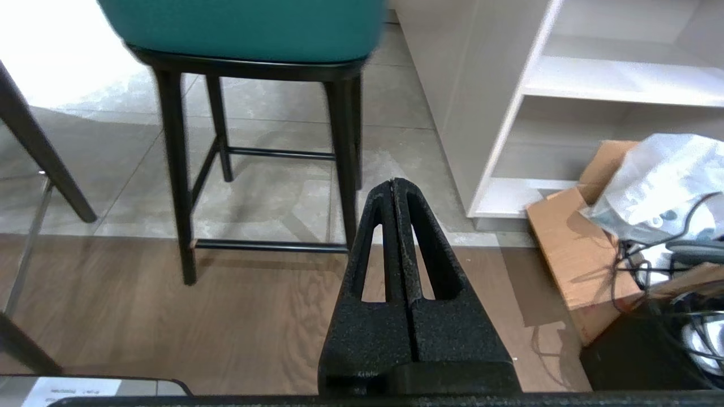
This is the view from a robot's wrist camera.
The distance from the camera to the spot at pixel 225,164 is 1.055 m.
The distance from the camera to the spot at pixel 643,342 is 0.624 m.
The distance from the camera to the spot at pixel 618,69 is 0.803 m.
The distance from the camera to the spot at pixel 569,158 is 1.140 m.
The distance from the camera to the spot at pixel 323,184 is 1.145 m.
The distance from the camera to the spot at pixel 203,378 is 0.704 m.
